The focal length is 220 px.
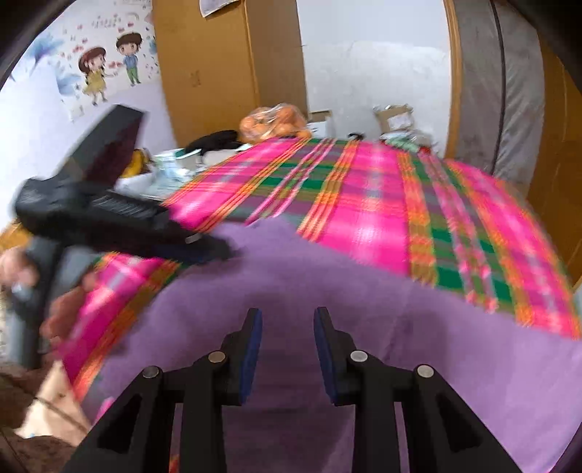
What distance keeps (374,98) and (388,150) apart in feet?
3.115

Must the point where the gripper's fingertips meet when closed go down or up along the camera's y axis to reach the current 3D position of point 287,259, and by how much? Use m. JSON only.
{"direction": "up", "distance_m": 0.033}

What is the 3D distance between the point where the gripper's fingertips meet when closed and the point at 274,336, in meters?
0.028

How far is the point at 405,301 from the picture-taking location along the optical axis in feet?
0.494

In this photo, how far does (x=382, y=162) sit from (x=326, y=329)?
42.8 cm

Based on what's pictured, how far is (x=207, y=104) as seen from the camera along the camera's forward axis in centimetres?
101.1

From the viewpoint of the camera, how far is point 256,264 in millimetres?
190

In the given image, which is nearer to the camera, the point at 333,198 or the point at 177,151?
the point at 333,198

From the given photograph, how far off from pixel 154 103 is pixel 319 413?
5.843 feet

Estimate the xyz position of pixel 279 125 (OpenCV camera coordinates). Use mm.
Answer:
(-37, -515, 775)

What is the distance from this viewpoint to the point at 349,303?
154mm

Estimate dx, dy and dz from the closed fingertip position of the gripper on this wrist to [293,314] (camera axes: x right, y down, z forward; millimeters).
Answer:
(2, 5, 25)

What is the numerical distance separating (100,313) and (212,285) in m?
0.173

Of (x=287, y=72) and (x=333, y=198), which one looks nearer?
(x=333, y=198)

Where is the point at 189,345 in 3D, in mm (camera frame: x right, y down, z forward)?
(-75, 68, 148)

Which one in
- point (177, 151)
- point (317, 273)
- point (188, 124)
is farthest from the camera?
point (188, 124)

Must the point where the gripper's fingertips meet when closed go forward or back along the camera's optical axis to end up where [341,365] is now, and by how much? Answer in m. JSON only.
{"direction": "back", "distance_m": 0.055}

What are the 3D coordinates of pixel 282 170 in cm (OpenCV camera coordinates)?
(-1.2, -16.5, 40.9)

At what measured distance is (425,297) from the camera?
0.493ft

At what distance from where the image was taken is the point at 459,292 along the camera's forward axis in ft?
0.553

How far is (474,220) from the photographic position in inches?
9.78

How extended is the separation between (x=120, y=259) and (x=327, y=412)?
332 millimetres

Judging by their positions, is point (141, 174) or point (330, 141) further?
point (141, 174)

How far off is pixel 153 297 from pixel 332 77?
5.043ft

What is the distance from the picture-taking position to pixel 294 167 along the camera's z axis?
0.412 meters

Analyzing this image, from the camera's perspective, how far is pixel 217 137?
80.0 cm

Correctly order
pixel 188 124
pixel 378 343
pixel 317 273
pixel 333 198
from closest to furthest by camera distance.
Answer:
pixel 378 343
pixel 317 273
pixel 333 198
pixel 188 124
